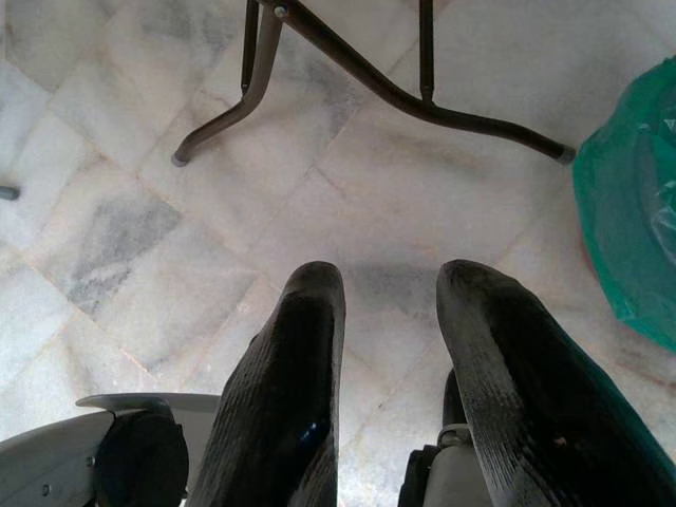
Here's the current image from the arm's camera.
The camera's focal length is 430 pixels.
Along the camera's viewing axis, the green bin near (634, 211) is 36 centimeters out.
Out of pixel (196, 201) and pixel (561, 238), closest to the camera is pixel (561, 238).
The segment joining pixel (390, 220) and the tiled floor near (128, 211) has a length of 49 centimeters.
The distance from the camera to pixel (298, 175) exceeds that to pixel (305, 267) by 63 centimeters.
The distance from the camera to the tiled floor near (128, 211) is 79 centimeters.
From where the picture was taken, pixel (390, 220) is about 67 centimeters away.
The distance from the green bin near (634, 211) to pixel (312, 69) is 56 centimeters.
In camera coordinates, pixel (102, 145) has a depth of 83 centimeters.
